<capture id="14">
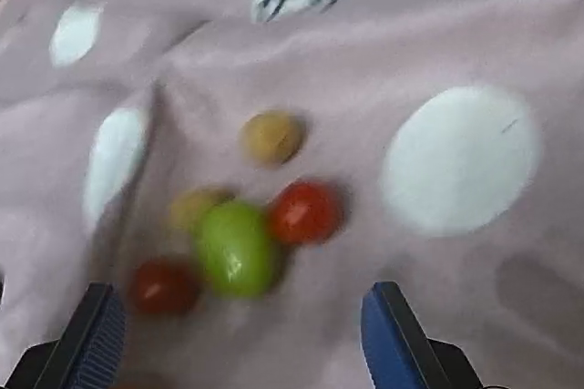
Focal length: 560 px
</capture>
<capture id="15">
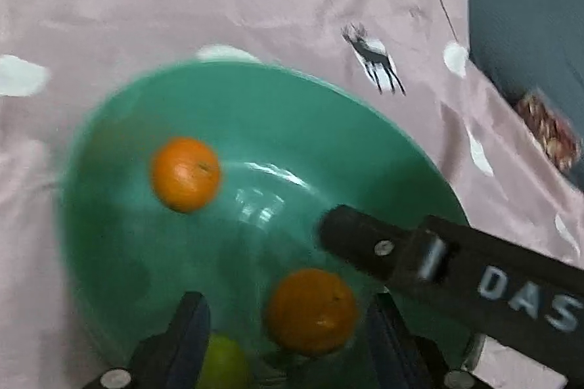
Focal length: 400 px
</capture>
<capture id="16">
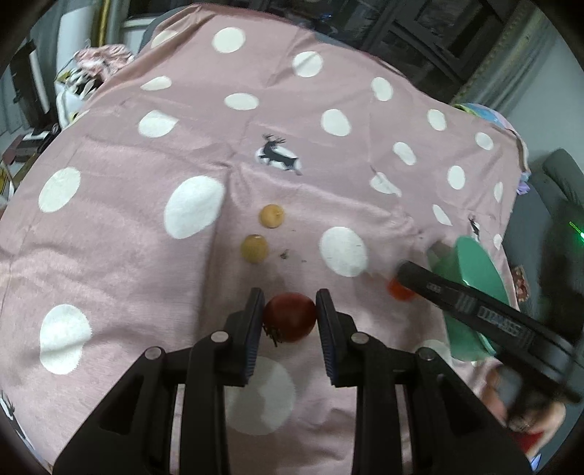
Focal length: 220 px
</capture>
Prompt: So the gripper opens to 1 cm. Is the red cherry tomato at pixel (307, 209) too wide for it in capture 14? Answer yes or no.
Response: yes

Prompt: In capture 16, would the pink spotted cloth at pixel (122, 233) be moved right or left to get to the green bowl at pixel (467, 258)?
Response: right

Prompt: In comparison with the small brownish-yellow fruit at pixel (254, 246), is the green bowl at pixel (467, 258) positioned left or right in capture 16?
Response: right

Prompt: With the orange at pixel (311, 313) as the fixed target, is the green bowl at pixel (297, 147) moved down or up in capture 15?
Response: down

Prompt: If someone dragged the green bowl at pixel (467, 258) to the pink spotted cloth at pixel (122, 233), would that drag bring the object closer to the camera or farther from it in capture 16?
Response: closer

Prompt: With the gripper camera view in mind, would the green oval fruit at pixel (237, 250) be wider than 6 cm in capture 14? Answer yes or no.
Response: no

